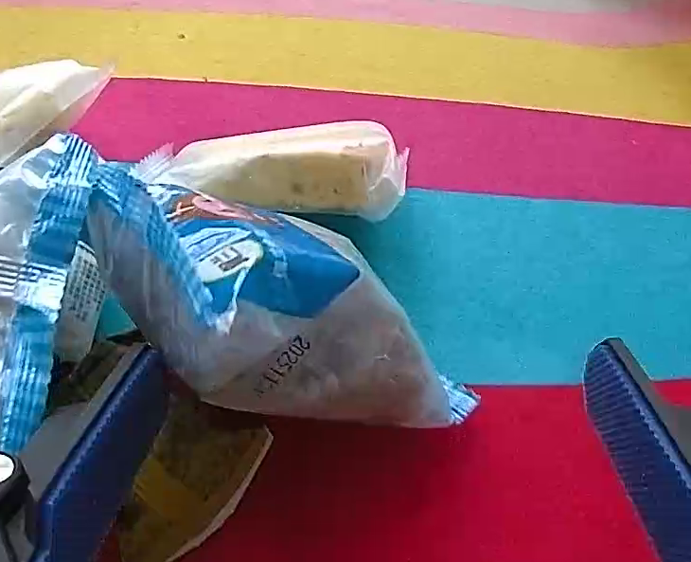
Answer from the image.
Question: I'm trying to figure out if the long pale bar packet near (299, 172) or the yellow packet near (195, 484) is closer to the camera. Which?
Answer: The yellow packet.

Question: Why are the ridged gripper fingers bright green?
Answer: They aren't green; the ridged gripper fingers are dark blue.

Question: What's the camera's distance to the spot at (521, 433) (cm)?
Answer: 15.0 centimeters.

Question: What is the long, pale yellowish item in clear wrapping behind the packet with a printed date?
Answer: A wrapped snack bar, by its look

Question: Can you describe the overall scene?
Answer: Several wrapped packets lie in a loose group on a surface with bold stripes of colour. Two blue gripper fingers reach in from the bottom of the view, with some of the packets close to the left one.

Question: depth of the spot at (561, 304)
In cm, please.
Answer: 16.8 centimeters.

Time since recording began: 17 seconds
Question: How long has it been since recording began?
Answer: It has been 17 seconds since recording began.

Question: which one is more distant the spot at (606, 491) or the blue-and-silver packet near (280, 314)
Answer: The spot at (606, 491).

